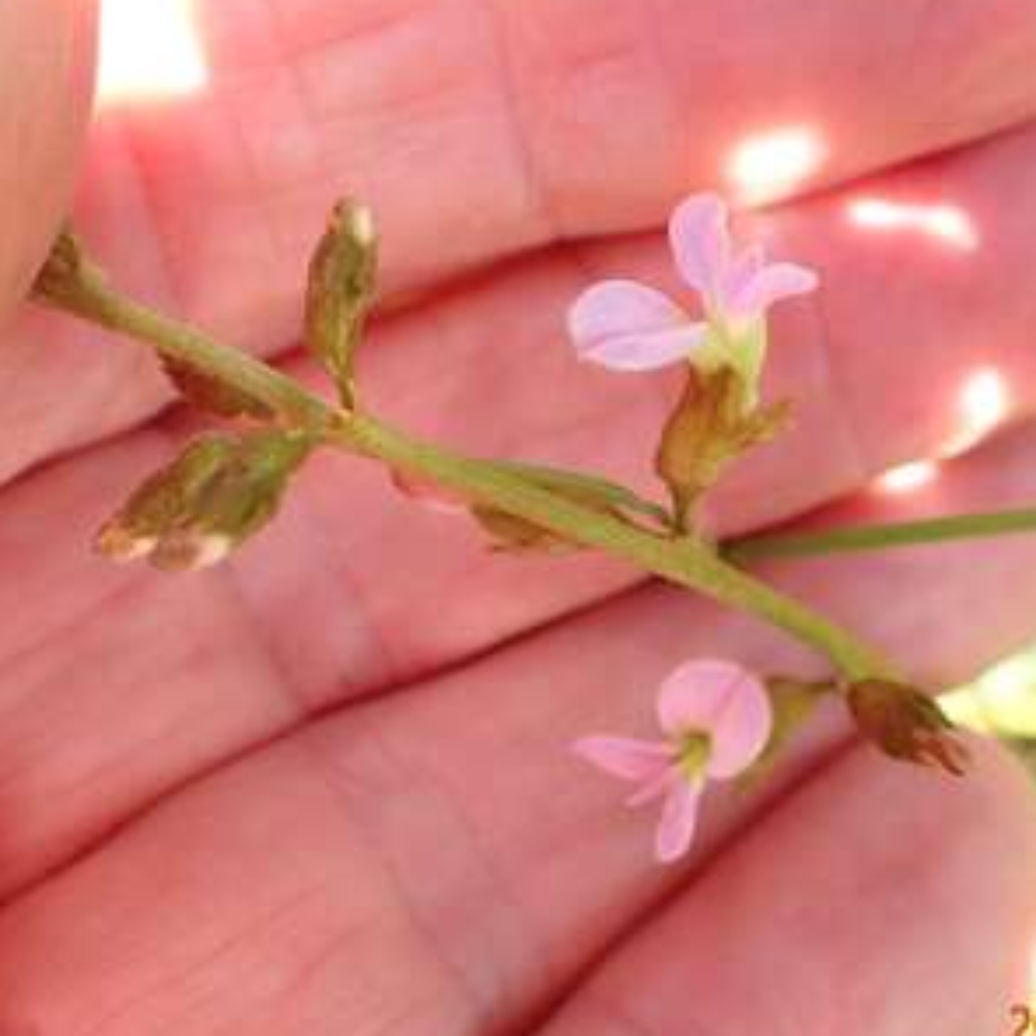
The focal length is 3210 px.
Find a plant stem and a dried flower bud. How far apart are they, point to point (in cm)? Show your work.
Plant stem: at (442, 463), depth: about 15.7 cm
Dried flower bud: at (204, 498), depth: about 15.2 cm
Difference in the image plane: about 1.1 cm
Depth difference = 15.7 - 15.2 = 0.5 cm
Straight-line distance = sqrt(difference in the image plane^2 + depth difference^2) = sqrt(1.1^2 + 0.5^2) = 1.2 cm
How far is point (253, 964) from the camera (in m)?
0.188
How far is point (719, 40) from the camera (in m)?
0.186
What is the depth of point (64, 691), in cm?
19.2
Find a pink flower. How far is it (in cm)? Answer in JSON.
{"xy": [666, 323], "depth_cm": 16.4}
